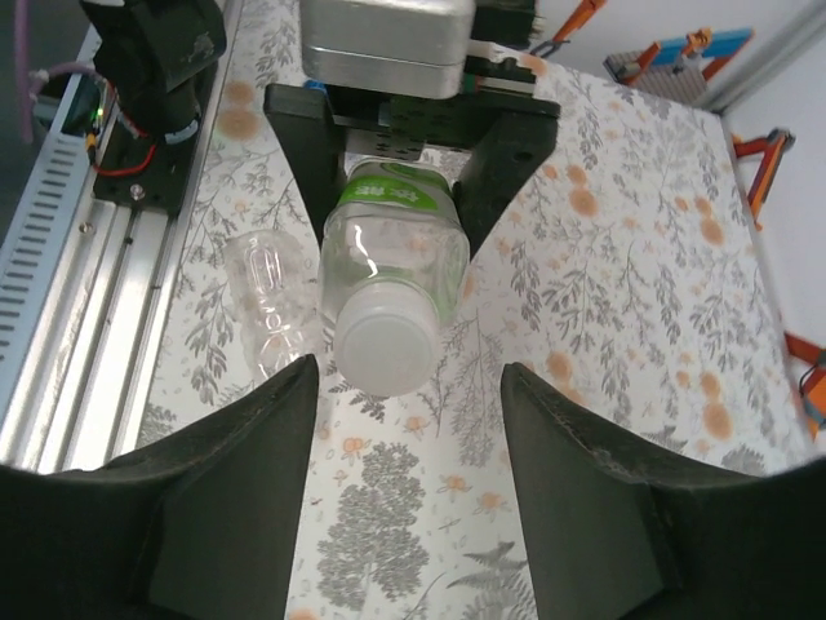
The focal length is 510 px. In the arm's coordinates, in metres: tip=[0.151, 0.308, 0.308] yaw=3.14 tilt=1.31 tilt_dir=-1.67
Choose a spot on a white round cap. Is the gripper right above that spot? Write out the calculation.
White round cap: pixel (383, 351)
Going straight down, the gripper lands at: (402, 379)
Gap right in the picture ≈ -0.007 m
Gap up in the picture ≈ 0.007 m
Picture right, in the arm's axes = (cos(yaw), sin(yaw)) = (cos(3.14), sin(3.14)) = (-1.000, 0.002)
Picture up, in the arm's axes = (-sin(yaw), cos(yaw)) = (-0.002, -1.000)
Move = gap right · picture right + gap up · picture up = -0.007 · (-1.000, 0.002) + 0.007 · (-0.002, -1.000) = (0.007, -0.007) m
Target = tip + move = (0.151, 0.308) + (0.007, -0.007) = (0.158, 0.301) m
Distance to move = √(0.007² + (-0.007)²) = 0.010 m
Lined up (within 0.02 m)? 0.010 < 0.02, so yes
